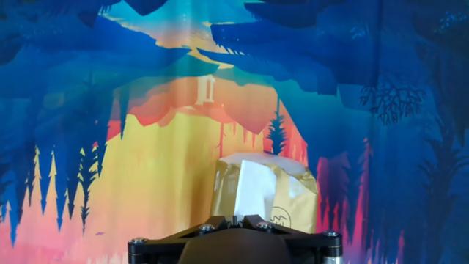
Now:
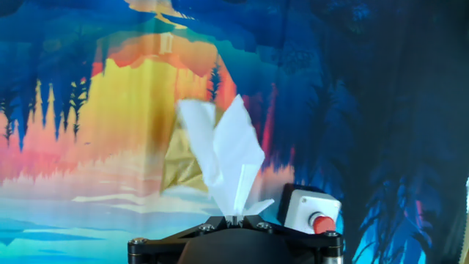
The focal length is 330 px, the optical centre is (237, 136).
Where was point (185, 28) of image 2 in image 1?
[232, 67]
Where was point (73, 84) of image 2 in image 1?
[82, 152]
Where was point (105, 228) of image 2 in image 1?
out of view
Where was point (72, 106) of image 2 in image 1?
[80, 182]
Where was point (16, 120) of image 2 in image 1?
[8, 203]
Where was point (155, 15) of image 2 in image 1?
[189, 50]
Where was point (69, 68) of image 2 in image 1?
[77, 130]
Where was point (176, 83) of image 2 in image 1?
[220, 145]
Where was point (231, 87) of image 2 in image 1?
[300, 147]
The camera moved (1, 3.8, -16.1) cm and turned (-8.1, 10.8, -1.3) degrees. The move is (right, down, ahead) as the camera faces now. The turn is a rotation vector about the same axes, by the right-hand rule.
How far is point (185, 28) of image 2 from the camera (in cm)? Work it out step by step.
Same point in image 1: (232, 67)
Lens distortion: small
With the camera's turn undone = (232, 67) rotated by (8.1, -10.8, 1.3) degrees = (169, 13)
Disparity in x = 169 - 185 = -16 px
Pixels from centre = 169 - 237 = -68 px
Depth = (focal length · move right - pixels from centre · move ahead) / disparity = (330 · 1 - (-68) · (-16.1)) / (-16) = (330 - 1094.8) / (-16) = -764.8 / (-16) = 47.8 cm
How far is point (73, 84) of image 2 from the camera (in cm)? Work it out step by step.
Same point in image 1: (82, 152)
Lens distortion: small
With the camera's turn undone = (82, 152) rotated by (8.1, -10.8, 1.3) degrees = (-3, 99)
Disparity in x = -3 - 73 = -76 px
Pixels from centre = -3 - 237 = -240 px
Depth = (focal length · move right - pixels from centre · move ahead) / disparity = (330 · 1 - (-240) · (-16.1)) / (-76) = (330 - 3864) / (-76) = -3534 / (-76) = 46.5 cm
